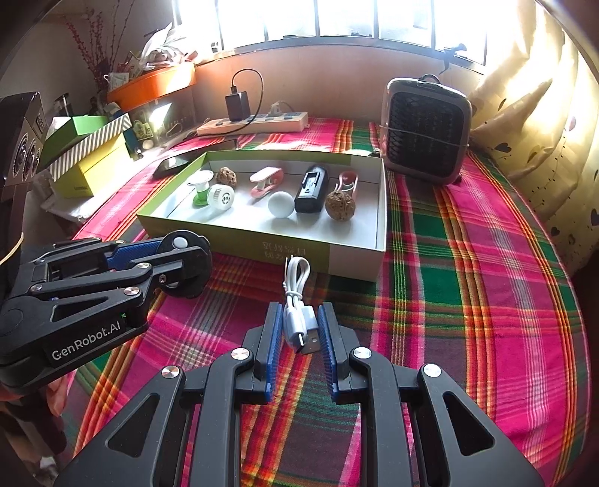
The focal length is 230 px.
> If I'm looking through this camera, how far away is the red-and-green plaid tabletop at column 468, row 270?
Somewhere near 16.7 centimetres.
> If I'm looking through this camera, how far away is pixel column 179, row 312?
Somewhere near 16.3 centimetres.
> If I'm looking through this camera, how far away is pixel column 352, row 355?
Somewhere near 7.5 centimetres.
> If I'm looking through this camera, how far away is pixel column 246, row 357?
Somewhere near 7.4 centimetres.
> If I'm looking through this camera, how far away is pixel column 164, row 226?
Somewhere near 19.4 centimetres.
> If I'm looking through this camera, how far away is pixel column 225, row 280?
Somewhere near 18.2 centimetres.
